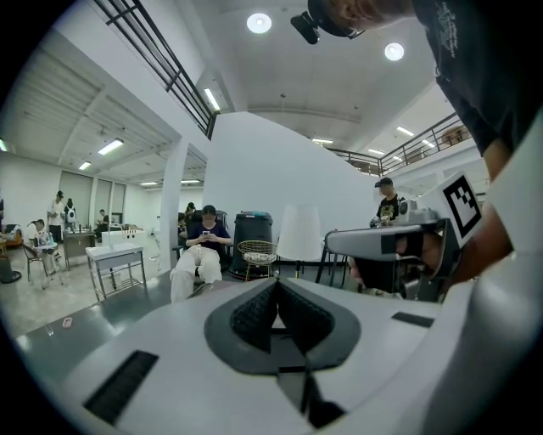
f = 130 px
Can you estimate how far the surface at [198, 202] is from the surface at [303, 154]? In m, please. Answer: 4.61 meters
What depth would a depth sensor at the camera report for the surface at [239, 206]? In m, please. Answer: 2.66 meters
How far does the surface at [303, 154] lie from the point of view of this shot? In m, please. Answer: 2.71 meters
